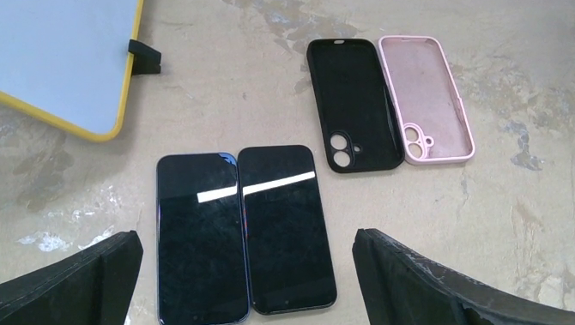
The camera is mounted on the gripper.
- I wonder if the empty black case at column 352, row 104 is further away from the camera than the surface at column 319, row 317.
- Yep.
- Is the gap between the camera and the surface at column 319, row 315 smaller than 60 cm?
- Yep.
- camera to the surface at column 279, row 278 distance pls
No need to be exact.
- The surface at column 279, row 278 lies at roughly 30 cm from the camera.
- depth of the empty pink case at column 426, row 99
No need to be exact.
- From the viewpoint of this photo, the empty pink case at column 426, row 99 is 40 cm away.
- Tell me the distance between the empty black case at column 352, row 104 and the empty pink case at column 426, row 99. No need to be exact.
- distance from the empty black case at column 352, row 104 to the empty pink case at column 426, row 99 is roughly 8 cm
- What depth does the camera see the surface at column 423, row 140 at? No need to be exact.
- The distance from the camera to the surface at column 423, row 140 is 38 cm.
